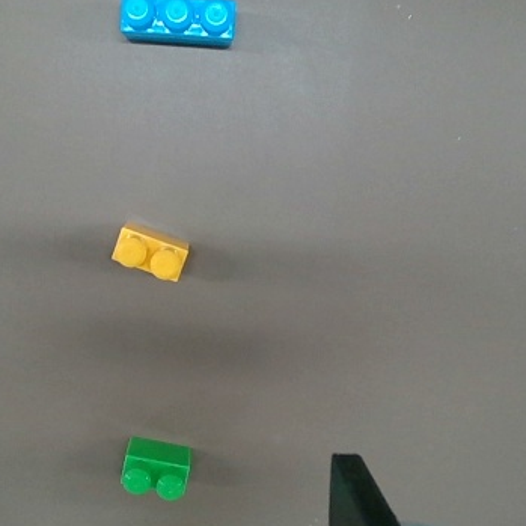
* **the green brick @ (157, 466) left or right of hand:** left
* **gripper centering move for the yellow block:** left: 1.2 inches / up: 0.9 inches
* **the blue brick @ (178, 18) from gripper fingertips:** 15.6 inches
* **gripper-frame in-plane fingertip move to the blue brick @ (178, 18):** left: 0.2 inches / up: 8.6 inches
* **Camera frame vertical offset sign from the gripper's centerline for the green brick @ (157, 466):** down
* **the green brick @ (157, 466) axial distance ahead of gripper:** 14.9 inches
